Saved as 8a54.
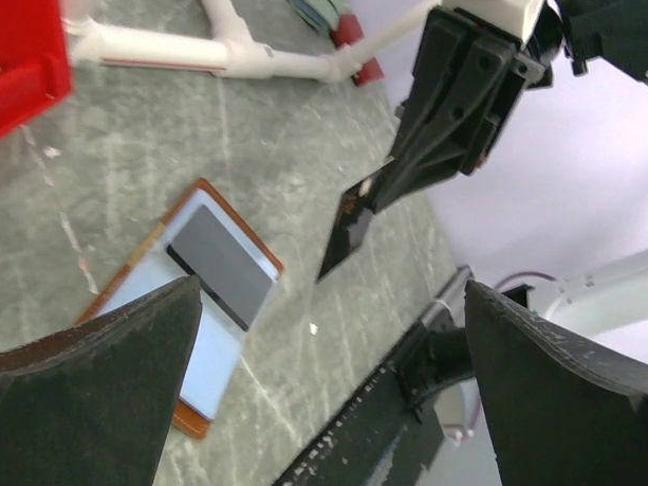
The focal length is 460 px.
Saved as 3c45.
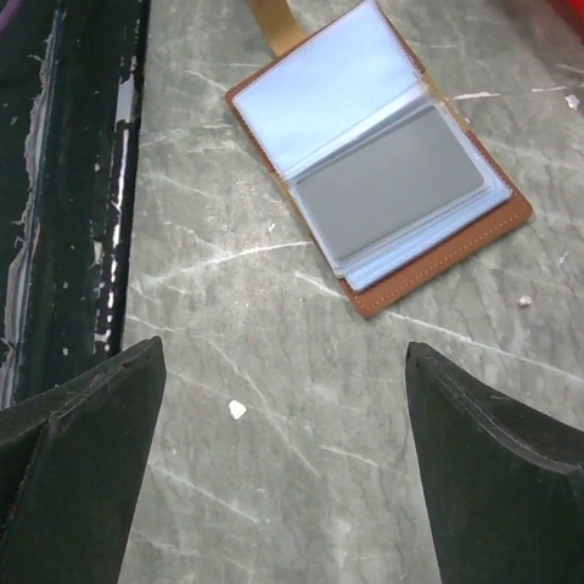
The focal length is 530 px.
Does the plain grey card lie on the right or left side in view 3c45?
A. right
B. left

A. right

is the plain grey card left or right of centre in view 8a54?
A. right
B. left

B. left

